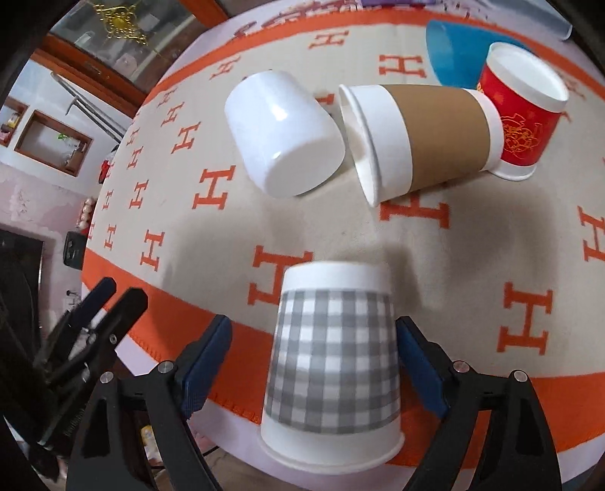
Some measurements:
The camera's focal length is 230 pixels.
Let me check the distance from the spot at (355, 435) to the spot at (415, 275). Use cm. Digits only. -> 9.5
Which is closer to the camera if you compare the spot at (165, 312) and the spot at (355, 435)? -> spot at (355, 435)
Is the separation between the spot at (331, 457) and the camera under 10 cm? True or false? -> True
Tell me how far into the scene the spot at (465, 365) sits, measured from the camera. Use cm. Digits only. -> 7.0
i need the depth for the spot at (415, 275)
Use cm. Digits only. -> 12.8
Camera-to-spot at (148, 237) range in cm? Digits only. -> 22.7
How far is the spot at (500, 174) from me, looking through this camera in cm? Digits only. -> 11.2
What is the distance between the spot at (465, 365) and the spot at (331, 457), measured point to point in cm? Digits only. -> 6.2
